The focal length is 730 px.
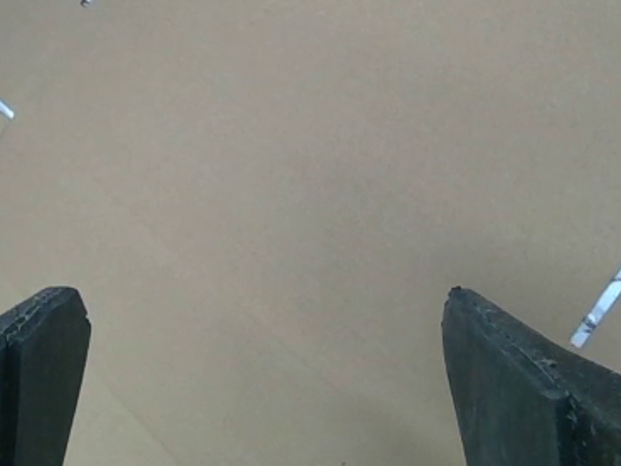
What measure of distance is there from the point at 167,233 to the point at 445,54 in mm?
128

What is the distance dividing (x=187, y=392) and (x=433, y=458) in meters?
0.096

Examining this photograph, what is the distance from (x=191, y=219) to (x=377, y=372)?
0.317 ft

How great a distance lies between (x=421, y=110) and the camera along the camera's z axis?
258 mm

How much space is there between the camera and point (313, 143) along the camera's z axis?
27.3 cm

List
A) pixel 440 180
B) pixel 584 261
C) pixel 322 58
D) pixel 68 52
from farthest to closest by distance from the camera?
pixel 68 52
pixel 322 58
pixel 440 180
pixel 584 261

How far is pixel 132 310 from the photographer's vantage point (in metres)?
0.293

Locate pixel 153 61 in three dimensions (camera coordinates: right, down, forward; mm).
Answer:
(-68, -74, 311)

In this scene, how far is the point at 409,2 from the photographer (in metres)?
0.267

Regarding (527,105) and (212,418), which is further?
(212,418)

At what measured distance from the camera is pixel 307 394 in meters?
0.258

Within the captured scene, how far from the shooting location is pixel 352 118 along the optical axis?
268 millimetres

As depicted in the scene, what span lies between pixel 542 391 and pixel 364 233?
0.554 ft

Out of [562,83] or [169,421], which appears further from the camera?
[169,421]

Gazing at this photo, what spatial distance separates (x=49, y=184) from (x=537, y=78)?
21.0cm

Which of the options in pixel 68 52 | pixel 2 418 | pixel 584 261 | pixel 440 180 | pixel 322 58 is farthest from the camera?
pixel 68 52

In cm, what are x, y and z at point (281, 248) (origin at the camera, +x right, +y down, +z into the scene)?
(-1.1, 0.5, 27.1)

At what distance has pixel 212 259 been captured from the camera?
28.2 centimetres

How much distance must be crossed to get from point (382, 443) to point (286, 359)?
0.147 ft

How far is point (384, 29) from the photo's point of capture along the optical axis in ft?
0.883

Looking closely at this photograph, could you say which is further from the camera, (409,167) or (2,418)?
(409,167)

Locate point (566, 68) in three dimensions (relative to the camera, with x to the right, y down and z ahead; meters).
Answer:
(0.084, -0.054, 0.240)

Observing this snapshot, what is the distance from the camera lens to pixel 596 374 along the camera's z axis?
97 mm
